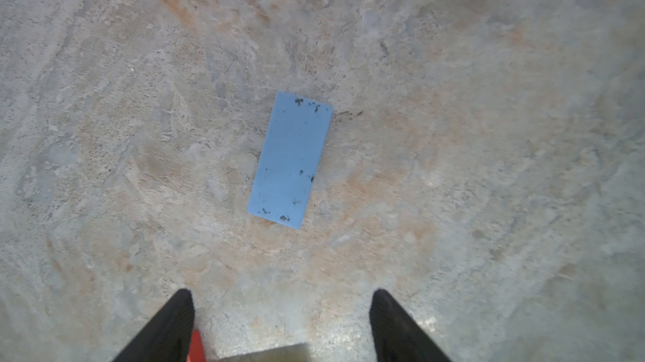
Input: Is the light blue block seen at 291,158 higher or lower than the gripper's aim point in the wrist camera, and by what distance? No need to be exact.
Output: 3 cm up
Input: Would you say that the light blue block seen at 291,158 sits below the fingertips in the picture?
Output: no
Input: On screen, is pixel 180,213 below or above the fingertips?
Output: above
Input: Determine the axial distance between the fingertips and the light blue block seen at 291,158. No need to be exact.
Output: 6 cm
